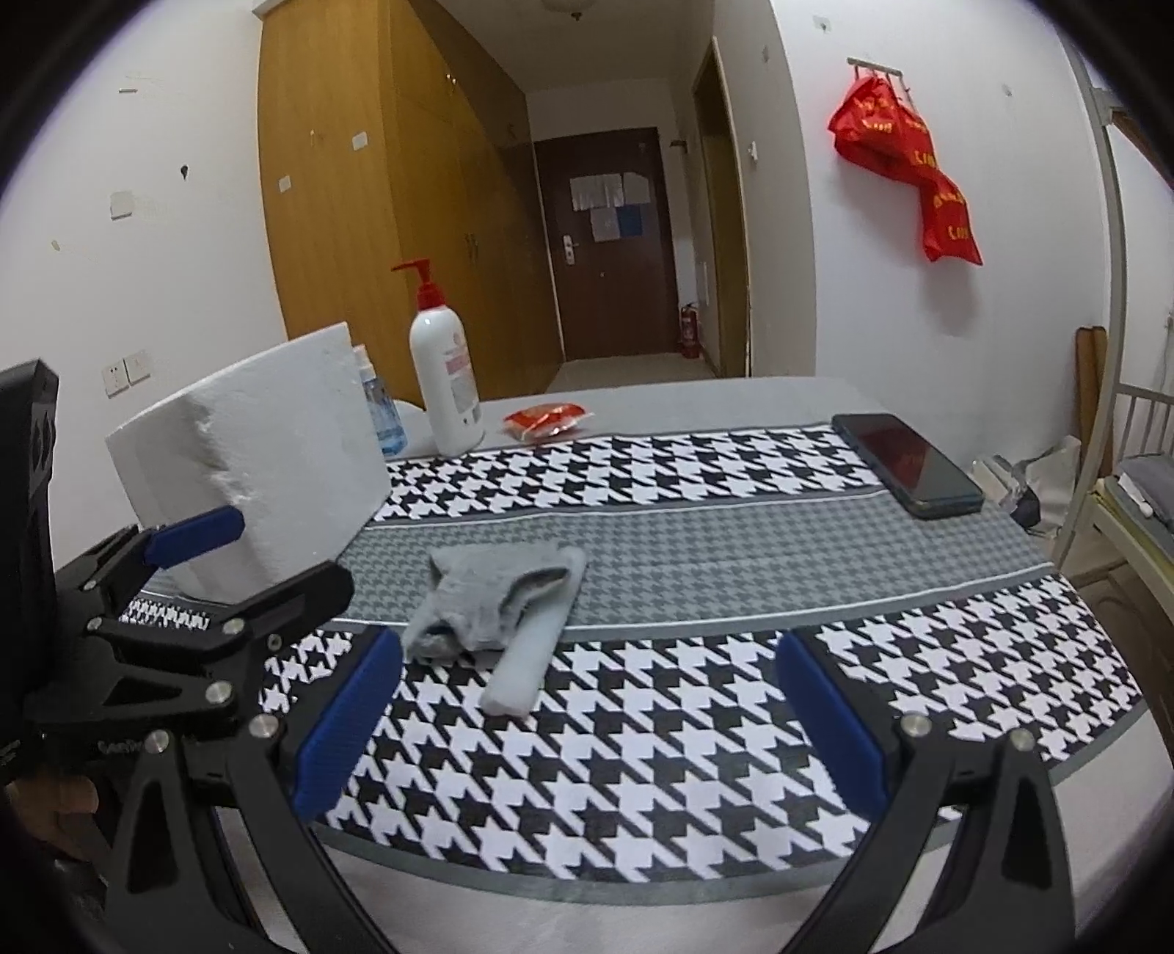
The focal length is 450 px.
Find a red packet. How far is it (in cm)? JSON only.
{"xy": [547, 420], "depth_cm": 42.1}
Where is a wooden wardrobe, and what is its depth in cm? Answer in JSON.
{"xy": [344, 191], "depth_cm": 109.8}
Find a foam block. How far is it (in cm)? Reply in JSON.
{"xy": [257, 456], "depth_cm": 22.2}
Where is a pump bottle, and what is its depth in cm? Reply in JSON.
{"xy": [444, 366], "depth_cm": 39.0}
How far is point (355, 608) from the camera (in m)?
0.250
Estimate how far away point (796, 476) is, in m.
0.317
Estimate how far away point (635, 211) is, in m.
3.142
